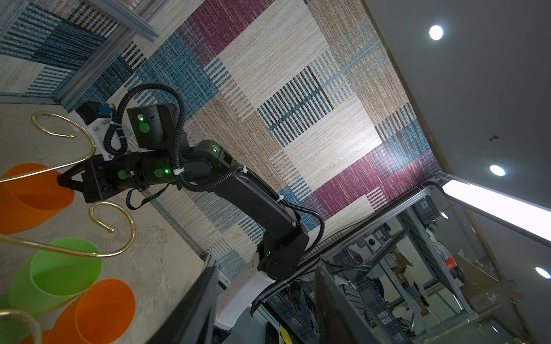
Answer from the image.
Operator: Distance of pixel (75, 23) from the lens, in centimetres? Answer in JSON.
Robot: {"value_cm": 49.6}
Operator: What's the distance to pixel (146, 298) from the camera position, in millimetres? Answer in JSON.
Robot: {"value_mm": 504}
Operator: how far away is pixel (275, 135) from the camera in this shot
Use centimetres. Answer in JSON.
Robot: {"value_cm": 68.9}
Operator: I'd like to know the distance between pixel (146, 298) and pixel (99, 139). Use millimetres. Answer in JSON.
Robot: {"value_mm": 411}
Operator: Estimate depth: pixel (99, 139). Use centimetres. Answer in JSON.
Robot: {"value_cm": 31.9}
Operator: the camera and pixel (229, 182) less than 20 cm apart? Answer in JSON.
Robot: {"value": false}
